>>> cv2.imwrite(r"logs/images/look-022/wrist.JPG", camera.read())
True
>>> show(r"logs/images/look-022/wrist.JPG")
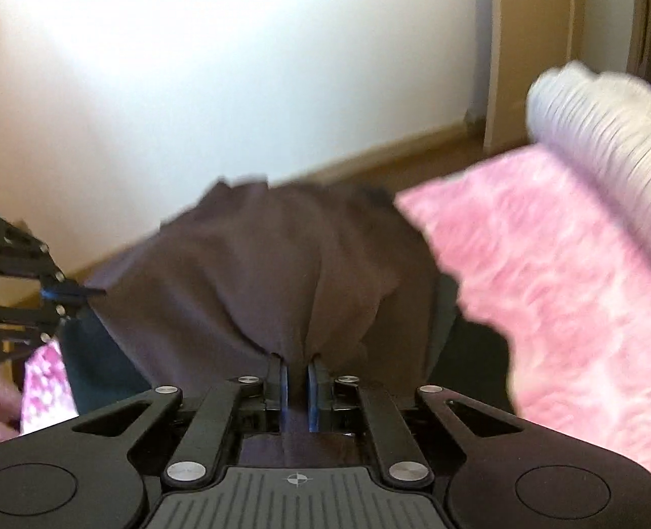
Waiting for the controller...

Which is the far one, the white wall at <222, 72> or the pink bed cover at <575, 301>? The white wall, I'd say.
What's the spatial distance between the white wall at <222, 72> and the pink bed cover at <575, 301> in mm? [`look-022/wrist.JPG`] Looks like 1114 millimeters.
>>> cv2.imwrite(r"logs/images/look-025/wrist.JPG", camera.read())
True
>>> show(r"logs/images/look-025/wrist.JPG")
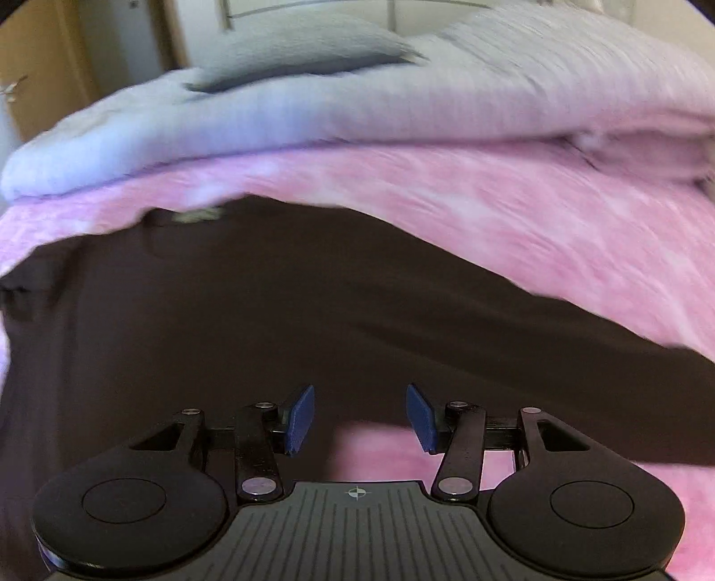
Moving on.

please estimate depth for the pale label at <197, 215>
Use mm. About 394 millimeters.
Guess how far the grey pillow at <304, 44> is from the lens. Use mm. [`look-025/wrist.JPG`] Depth: 422 millimeters.
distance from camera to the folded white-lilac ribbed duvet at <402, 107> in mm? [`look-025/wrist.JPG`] The camera is 419 millimeters from the folded white-lilac ribbed duvet at <402, 107>.
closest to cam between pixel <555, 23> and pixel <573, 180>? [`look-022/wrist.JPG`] That's pixel <573, 180>.
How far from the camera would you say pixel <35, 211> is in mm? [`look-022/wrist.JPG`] Roughly 1038 millimeters.
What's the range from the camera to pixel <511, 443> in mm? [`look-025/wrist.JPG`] Roughly 79 millimeters.
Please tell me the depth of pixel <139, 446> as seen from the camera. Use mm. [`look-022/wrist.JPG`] Approximately 60 millimeters.
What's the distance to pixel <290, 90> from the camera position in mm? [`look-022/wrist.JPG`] Roughly 1177 millimeters from the viewpoint.
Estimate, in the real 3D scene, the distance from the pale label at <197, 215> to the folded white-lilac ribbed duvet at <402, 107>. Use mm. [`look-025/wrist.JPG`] ~315 millimeters
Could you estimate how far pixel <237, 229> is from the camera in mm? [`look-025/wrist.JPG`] Roughly 365 millimeters from the viewpoint.
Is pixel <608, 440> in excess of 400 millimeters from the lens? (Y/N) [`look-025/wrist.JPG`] N.
